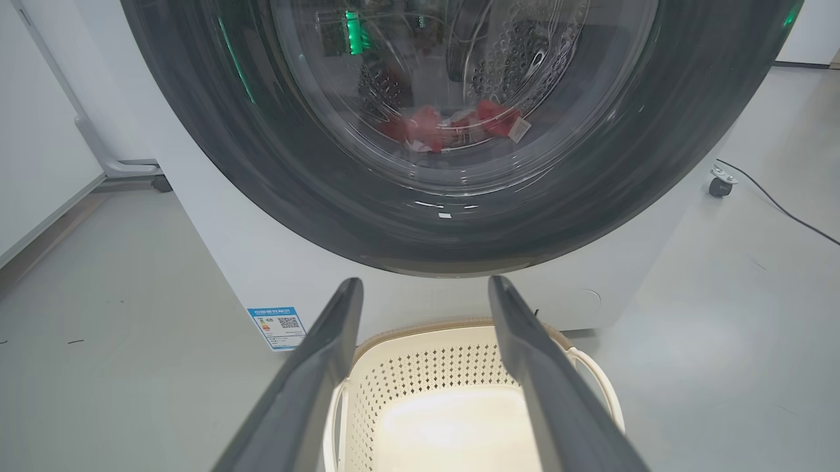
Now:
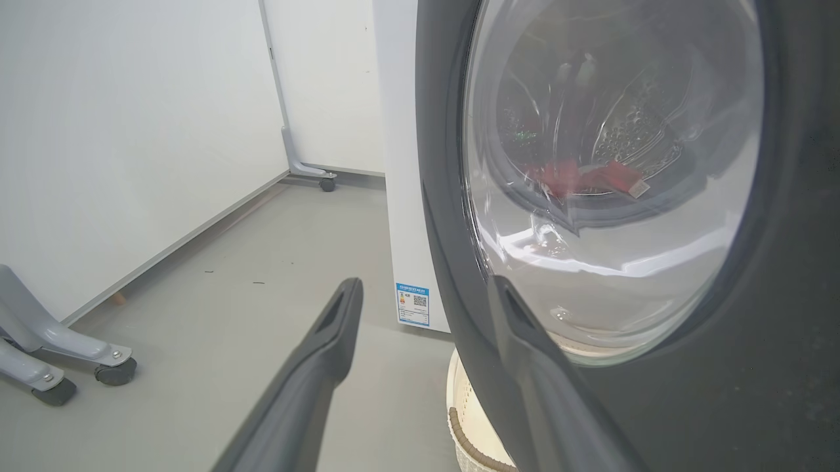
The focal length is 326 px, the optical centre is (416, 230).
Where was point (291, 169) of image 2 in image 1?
[107, 172]
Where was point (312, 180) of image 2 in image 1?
[141, 181]
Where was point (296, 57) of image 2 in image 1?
[64, 17]
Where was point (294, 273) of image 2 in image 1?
[123, 317]
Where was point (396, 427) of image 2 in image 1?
out of view
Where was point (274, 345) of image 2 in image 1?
[102, 431]
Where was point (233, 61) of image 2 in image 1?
out of view
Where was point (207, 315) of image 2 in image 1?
[1, 413]
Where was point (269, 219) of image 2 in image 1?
[83, 247]
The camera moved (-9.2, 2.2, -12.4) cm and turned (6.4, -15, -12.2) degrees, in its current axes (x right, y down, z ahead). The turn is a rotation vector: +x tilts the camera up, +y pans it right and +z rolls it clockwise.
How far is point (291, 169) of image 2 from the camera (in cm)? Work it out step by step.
Same point in image 1: (107, 172)
Lens distortion: too large to triangulate
Depth ≈ 124.4 cm
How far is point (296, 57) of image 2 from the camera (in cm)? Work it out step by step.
Same point in image 1: (64, 17)
Lens distortion: too large to triangulate
Depth ≈ 103.3 cm
